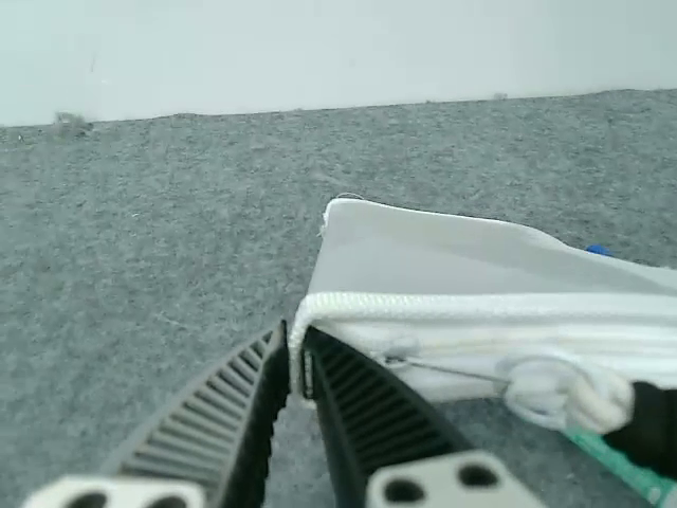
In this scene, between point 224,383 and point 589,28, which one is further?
point 589,28

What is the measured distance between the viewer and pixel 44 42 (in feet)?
1.330

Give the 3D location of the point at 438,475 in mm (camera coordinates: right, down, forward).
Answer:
(15, 33, 72)

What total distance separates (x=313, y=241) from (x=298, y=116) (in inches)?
6.13

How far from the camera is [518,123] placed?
0.416m

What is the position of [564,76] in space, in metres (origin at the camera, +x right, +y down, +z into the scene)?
(0.219, -0.175, 0.463)

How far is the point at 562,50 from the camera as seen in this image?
0.447 meters

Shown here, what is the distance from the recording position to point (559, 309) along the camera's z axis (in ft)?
0.519

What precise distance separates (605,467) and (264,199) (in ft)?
0.849

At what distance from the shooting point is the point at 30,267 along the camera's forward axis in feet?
1.010

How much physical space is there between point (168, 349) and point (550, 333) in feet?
0.635

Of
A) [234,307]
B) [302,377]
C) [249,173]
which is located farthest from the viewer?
[249,173]

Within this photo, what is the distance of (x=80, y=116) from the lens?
0.443 metres

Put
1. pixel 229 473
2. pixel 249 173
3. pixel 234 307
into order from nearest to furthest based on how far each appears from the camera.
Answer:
pixel 229 473 → pixel 234 307 → pixel 249 173

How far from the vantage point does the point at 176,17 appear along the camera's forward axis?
39.9 centimetres

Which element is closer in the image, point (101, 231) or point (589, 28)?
point (101, 231)

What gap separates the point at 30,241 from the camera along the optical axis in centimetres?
32.5

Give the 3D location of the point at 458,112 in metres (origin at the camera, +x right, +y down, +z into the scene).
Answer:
(0.108, -0.130, 0.428)

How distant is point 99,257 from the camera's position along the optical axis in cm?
31.2

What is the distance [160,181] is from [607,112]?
390 mm

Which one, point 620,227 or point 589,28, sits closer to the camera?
point 620,227

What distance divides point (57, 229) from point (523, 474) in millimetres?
323
